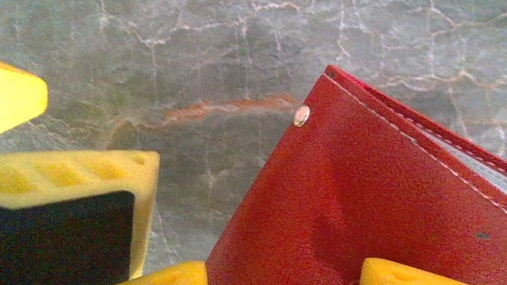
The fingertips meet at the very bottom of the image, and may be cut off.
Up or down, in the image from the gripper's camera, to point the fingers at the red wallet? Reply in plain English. Up in the wrist-cam view.
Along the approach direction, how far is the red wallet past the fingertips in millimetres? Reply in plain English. Looks like 9 mm.
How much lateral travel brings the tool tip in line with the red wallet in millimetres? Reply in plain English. 21 mm right, more or less.
